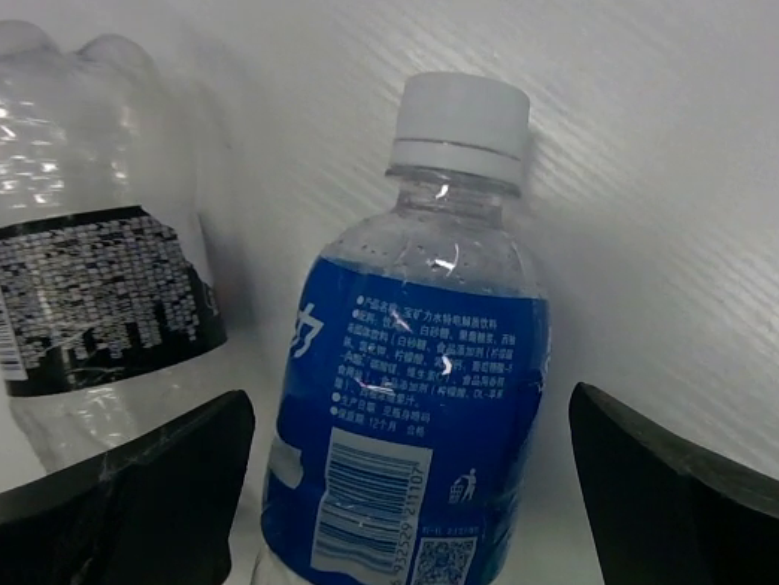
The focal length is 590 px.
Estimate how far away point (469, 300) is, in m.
0.117
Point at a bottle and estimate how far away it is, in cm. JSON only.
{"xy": [420, 348], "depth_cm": 11.4}
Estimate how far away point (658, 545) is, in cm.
9.2
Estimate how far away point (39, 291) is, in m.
0.137
